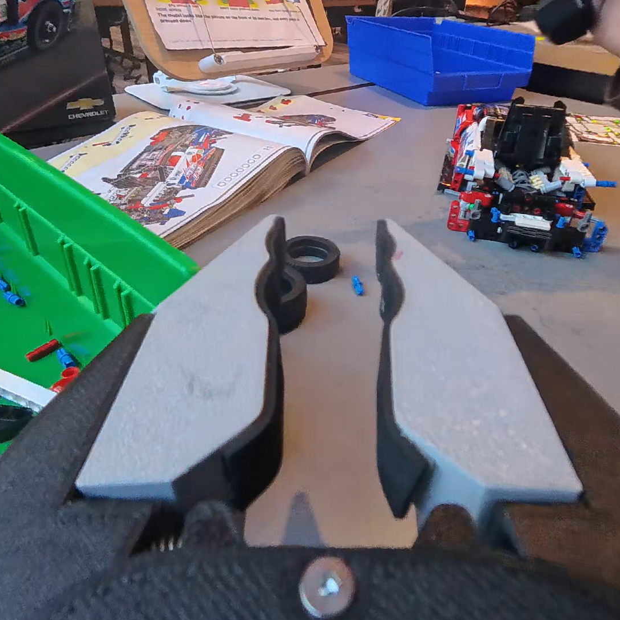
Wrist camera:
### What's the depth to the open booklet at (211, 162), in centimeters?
40.3 centimeters.

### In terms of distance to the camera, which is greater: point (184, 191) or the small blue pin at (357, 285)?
Point (184, 191).

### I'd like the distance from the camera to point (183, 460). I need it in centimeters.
7.0 centimeters.

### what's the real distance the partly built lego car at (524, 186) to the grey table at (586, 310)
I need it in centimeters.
13.8 centimeters.

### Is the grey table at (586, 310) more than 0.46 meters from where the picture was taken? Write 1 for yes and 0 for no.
0

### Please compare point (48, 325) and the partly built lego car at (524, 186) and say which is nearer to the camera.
Point (48, 325).

